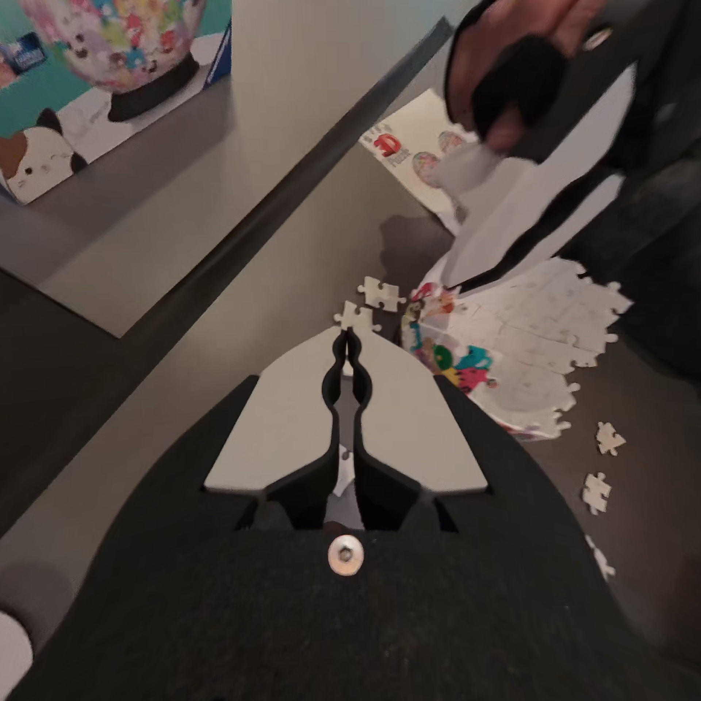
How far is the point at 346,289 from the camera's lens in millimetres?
233

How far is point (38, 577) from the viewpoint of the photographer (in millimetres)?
134

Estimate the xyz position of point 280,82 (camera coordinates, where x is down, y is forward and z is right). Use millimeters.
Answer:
(-238, 262, -63)

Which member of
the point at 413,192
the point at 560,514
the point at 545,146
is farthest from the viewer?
the point at 413,192

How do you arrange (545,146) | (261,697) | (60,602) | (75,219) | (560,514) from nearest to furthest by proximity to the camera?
(261,697)
(560,514)
(545,146)
(60,602)
(75,219)

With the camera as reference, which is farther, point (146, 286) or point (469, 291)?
point (146, 286)

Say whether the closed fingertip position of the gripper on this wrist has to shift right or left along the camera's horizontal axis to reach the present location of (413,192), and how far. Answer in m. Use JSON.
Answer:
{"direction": "right", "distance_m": 0.063}

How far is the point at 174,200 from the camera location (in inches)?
7.91

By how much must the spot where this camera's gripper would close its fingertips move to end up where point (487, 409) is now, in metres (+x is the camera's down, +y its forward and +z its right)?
(0.048, 0.048, 0.090)

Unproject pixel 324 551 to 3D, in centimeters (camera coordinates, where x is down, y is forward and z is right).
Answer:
(3.4, 4.9, -0.4)

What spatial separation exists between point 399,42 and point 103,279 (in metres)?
0.414

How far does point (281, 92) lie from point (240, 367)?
250mm

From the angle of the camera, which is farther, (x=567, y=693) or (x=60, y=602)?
(x=60, y=602)

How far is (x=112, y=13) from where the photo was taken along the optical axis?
149 mm

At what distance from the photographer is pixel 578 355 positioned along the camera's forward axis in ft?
0.686

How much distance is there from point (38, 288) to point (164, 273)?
60 mm

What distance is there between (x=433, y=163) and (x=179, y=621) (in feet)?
1.233

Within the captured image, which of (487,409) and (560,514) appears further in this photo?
(487,409)

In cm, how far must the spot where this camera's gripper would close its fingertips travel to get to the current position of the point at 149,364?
12.0

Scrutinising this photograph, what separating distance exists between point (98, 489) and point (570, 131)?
258 mm

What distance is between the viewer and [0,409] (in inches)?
5.64

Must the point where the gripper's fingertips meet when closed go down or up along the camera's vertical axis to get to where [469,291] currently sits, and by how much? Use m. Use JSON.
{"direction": "up", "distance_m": 0.019}

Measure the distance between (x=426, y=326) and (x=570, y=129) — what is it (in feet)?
0.298

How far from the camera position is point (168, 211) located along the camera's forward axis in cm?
19.7

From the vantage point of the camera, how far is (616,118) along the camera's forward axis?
11.2 centimetres

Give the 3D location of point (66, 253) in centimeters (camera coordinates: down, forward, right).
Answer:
(-5.6, 17.0, -16.4)

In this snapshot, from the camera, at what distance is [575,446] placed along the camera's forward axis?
0.919 feet
